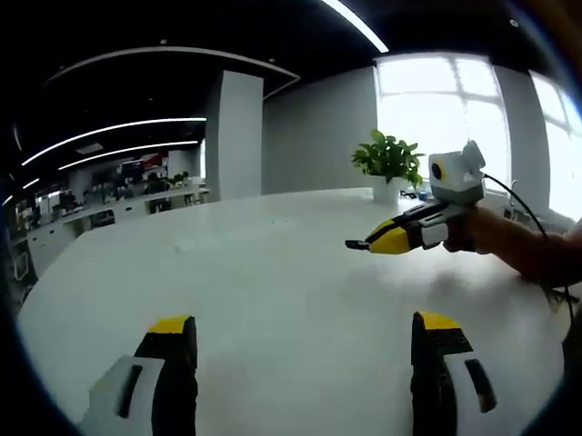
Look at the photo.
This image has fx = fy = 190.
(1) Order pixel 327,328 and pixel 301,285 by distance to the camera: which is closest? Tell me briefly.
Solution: Pixel 327,328 is in front.
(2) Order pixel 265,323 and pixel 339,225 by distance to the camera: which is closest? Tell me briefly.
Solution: Pixel 265,323 is in front.
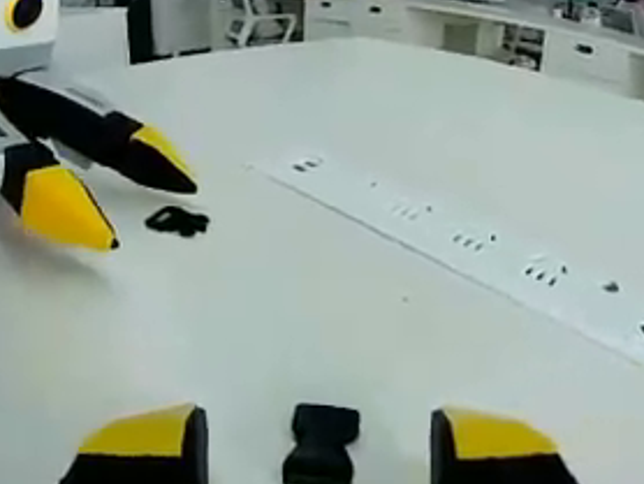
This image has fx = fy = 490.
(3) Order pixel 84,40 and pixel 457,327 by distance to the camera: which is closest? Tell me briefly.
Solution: Pixel 457,327 is in front.
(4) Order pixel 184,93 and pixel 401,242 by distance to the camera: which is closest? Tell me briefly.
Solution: Pixel 401,242 is in front.
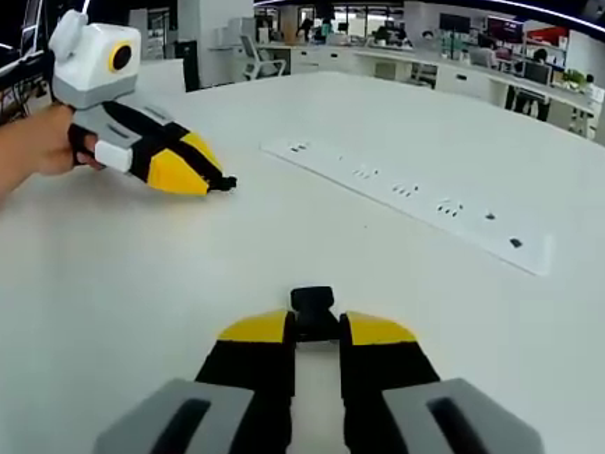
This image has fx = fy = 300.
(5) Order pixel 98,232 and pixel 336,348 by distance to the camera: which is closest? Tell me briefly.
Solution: Pixel 336,348 is in front.
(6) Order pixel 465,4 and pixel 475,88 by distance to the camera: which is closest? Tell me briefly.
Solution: Pixel 475,88 is in front.
